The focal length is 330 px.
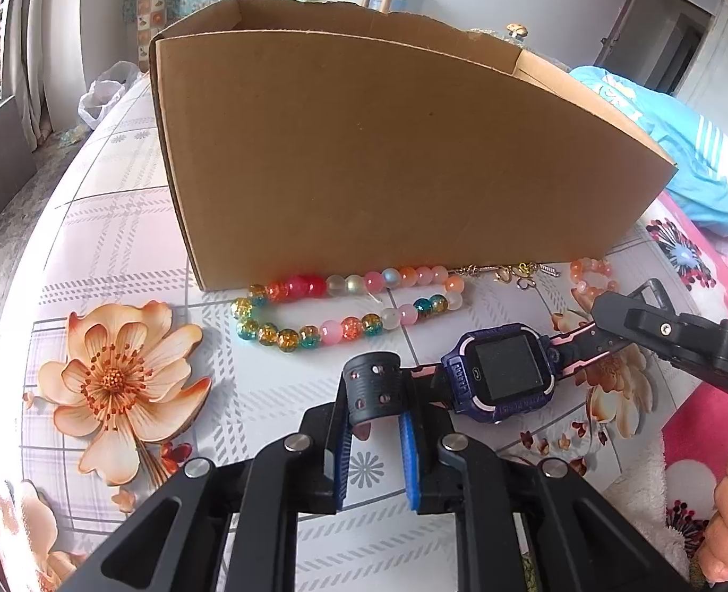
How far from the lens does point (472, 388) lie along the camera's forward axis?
0.124m

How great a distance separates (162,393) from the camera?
0.362 ft

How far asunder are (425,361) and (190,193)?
0.392 ft

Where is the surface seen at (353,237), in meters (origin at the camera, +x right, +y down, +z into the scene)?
(-0.005, -0.025, 0.137)

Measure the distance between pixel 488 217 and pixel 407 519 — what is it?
138mm

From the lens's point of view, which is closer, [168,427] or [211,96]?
[211,96]

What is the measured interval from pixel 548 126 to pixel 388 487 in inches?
6.08

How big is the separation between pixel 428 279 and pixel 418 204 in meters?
0.050

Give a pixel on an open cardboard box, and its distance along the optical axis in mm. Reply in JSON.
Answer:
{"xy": [375, 160], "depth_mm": 104}

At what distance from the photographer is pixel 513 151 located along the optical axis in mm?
110

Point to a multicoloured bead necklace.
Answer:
(342, 303)

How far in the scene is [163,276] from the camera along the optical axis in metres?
0.142

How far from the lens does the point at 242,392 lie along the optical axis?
0.395ft

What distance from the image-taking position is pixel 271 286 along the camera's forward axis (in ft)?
0.471

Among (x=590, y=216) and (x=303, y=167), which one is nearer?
(x=303, y=167)

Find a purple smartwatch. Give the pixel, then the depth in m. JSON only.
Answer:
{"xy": [504, 372], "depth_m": 0.127}

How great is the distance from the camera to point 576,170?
0.125 meters

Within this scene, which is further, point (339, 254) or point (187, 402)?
point (339, 254)

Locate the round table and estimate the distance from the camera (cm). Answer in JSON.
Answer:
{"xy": [109, 240], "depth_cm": 14.3}

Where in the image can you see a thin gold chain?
(507, 271)

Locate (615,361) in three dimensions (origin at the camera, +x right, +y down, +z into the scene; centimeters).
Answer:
(16.9, 4.4, 16.9)

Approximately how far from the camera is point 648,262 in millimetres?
231
